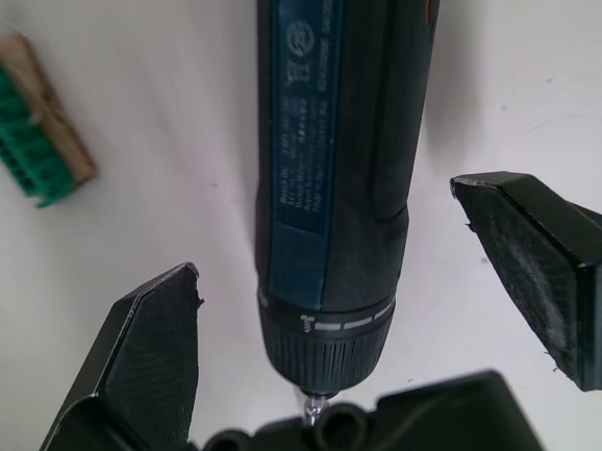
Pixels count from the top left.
Is the point at column 56, row 75 less than 9.9 cm out from the lens?
no
Need depth of the point at column 356, row 422 from the camera. Report lengths in cm.
5.5 cm, roughly.
what is distance of the point at column 553, row 304 to the camera
Report lengths in cm.
I'd say 7.3 cm.
Find the distance between the point at column 592, row 255 and the camera. Report lengths in cm.
Somewhere near 6.4 cm.
